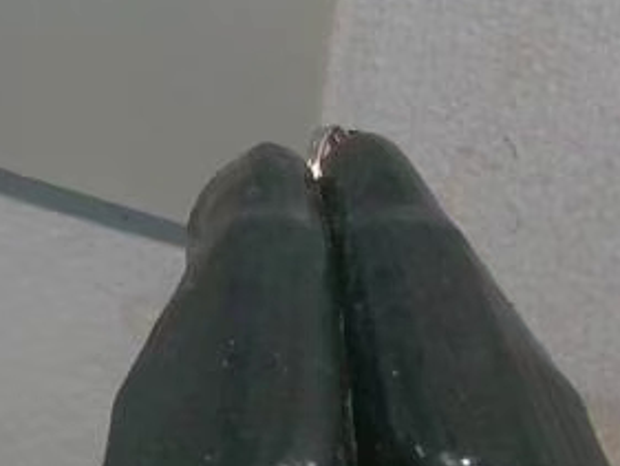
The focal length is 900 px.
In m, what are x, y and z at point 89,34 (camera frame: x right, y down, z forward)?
(-0.073, -0.066, 0.290)

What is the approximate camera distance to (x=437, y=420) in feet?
0.207

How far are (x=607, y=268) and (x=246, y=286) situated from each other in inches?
7.73

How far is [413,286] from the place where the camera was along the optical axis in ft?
0.234

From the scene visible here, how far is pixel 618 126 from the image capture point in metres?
0.235

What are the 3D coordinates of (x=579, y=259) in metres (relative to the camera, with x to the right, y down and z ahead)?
(0.071, 0.007, 0.250)

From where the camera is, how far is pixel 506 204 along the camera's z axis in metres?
0.253

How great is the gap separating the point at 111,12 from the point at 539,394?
0.245 m

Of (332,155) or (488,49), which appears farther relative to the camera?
(488,49)

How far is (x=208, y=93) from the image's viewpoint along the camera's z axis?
0.278 metres

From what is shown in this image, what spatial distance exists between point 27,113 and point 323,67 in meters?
0.116

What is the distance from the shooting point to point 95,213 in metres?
0.313

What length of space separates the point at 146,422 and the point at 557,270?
205 millimetres

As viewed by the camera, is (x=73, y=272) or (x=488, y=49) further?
(x=73, y=272)

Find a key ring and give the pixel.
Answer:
(323, 140)

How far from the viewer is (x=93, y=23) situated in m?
0.288

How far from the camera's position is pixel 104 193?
307mm
